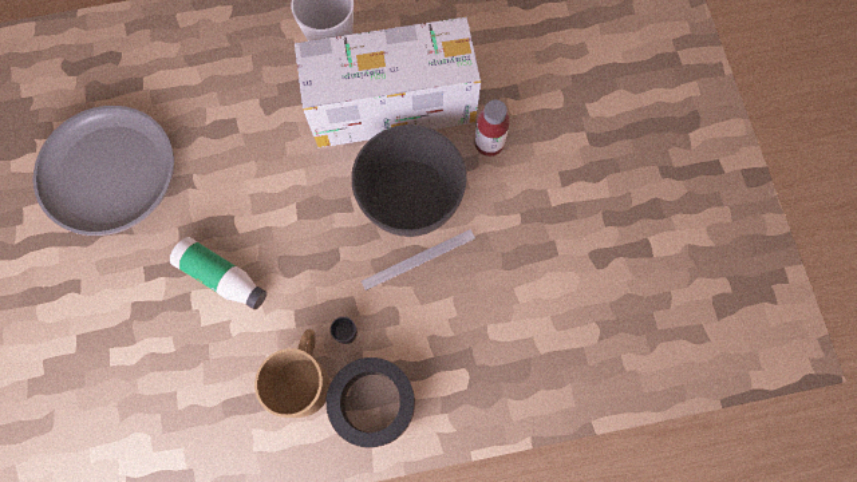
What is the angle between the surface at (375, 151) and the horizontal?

78°

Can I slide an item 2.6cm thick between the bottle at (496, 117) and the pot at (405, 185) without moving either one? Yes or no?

Yes

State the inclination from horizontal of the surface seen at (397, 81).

0°

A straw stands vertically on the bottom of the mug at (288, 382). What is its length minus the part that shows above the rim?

7.9cm

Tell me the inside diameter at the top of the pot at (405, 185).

14.8cm

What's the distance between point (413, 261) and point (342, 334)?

14.0cm

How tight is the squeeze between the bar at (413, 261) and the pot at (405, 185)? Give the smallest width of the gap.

2.2cm

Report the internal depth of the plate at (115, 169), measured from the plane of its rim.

2.0cm

